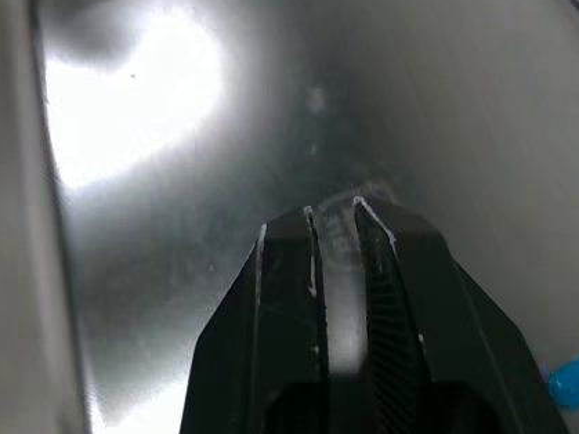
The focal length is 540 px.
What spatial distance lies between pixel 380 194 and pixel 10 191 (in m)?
0.090

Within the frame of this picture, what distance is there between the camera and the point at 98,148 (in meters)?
0.141

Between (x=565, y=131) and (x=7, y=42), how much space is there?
155 mm

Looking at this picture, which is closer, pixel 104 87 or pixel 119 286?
pixel 119 286

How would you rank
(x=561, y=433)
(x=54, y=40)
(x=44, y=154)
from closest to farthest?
(x=561, y=433), (x=44, y=154), (x=54, y=40)

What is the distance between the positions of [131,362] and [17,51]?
0.097 m

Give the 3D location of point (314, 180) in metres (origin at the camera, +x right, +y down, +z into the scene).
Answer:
(0.006, -0.009, 0.133)

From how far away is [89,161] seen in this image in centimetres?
13.9

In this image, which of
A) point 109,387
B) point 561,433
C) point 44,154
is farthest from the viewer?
point 44,154

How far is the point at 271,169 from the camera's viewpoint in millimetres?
135

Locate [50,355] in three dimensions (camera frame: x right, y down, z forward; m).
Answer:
(-0.051, 0.029, 0.115)

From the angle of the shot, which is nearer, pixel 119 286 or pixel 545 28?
pixel 119 286

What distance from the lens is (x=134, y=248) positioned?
12.8 cm

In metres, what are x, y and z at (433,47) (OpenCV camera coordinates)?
(0.040, -0.047, 0.149)

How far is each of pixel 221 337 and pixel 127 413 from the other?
0.196ft

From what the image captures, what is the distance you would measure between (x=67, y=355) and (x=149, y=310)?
0.064 ft

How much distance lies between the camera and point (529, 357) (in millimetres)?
62

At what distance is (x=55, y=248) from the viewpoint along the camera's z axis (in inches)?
5.02

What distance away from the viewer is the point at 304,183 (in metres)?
0.133

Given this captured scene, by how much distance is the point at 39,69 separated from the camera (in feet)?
0.498

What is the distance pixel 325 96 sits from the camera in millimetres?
144

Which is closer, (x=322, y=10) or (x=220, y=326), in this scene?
(x=220, y=326)

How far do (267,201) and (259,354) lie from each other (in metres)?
0.072
